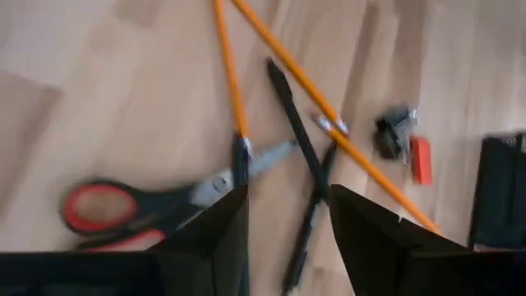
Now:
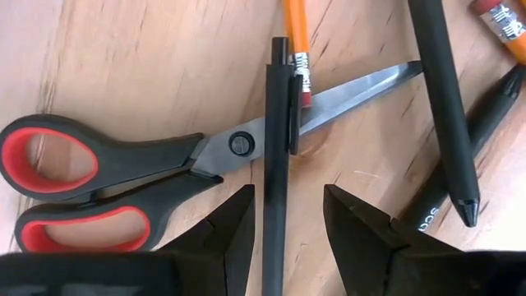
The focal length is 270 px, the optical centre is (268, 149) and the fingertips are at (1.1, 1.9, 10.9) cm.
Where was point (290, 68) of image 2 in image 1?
[242, 145]
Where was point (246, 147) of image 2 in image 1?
[221, 184]
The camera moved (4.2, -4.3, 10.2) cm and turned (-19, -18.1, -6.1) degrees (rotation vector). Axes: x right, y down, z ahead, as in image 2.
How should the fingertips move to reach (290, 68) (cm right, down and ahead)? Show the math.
Same point in image 1: (242, 145)
Lens distortion: small
Corrected for the turn = (242, 145) rotated by (19, 18.1, 6.1) degrees = (336, 52)
Parallax in x = 336 - 290 = 46 px
Pixels from centre = 336 - 268 = 68 px
Depth = (focal length · move right - pixels from centre · move ahead) / parallax = (270 · 4.2 - 68 · 10.2) / 46 = (1134 - 693.6) / 46 = 440.4 / 46 = 9.6 cm
Right of the camera = (x - centre x) · depth / focal length = (290 - 268) · 9.6 / 270 = 0.8 cm
Down from the camera = (y - centre y) · depth / focal length = (68 - 149) · 9.6 / 270 = -2.9 cm
From the fingertips = (right, down, depth) - fingertips = (0.8, -2.9, 9.6) - (1.1, 1.9, 10.9) = (-0.3, -4.8, -1.3) cm
If I closed now, would that point be between the fingertips? no
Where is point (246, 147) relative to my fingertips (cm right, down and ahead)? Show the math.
Same point in image 1: (221, 184)
Lens distortion: small
Corrected for the turn = (221, 184) rotated by (19, 18.1, 6.1) degrees = (309, 92)
Parallax in x = 309 - 246 = 63 px
Pixels from centre = 309 - 268 = 41 px
Depth = (focal length · move right - pixels from centre · move ahead) / parallax = (270 · 4.2 - 41 · 10.2) / 63 = (1134 - 418.2) / 63 = 715.8 / 63 = 11.4 cm
Right of the camera = (x - centre x) · depth / focal length = (246 - 268) · 11.4 / 270 = -0.9 cm
Down from the camera = (y - centre y) · depth / focal length = (147 - 149) · 11.4 / 270 = -0.1 cm
From the fingertips = (right, down, depth) - fingertips = (-0.9, -0.1, 11.4) - (1.1, 1.9, 10.9) = (-2.0, -2.0, 0.5) cm
If I closed now, would that point be between the fingertips? maybe
